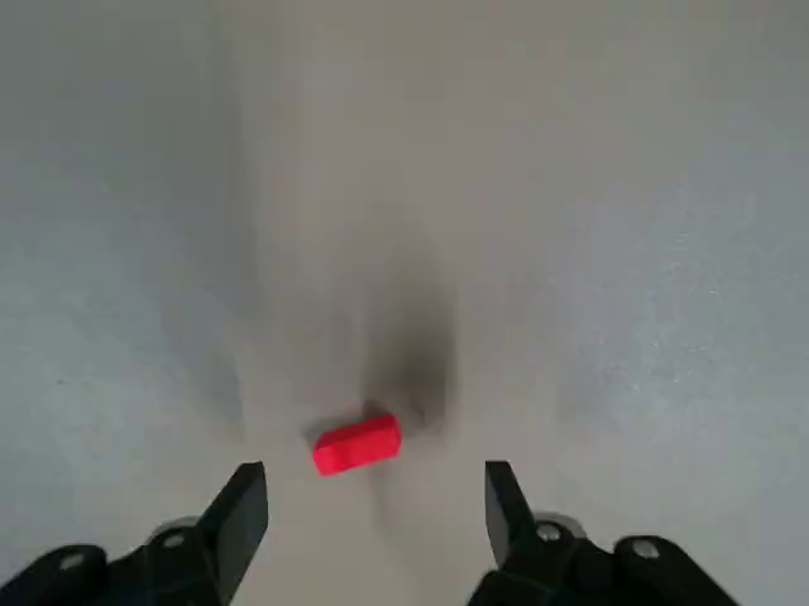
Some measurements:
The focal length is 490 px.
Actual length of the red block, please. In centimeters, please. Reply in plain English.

The overall length of the red block works out to 3.3 cm.

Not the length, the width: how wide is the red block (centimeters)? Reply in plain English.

The true width of the red block is 1.5 cm.

